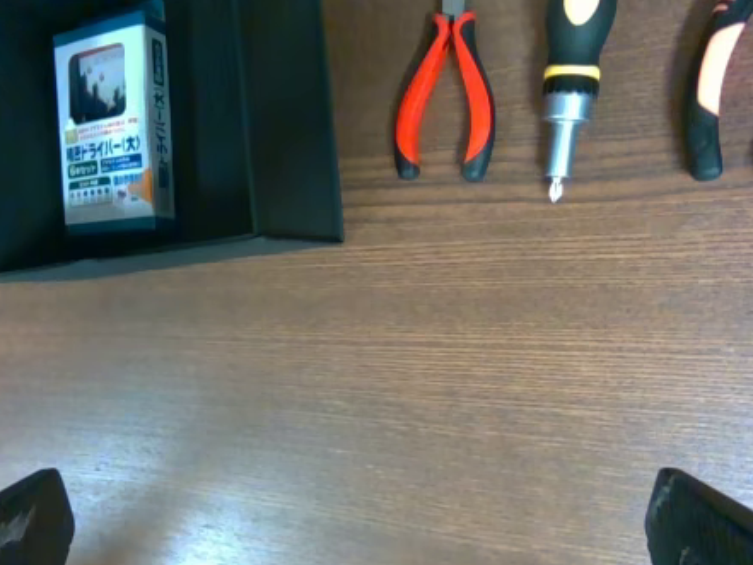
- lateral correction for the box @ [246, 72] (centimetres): left: 5.4
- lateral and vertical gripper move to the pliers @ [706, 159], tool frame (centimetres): right: 14.4 and up: 2.6
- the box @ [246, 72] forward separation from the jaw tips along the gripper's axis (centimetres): 19.2
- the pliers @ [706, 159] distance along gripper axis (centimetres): 16.7
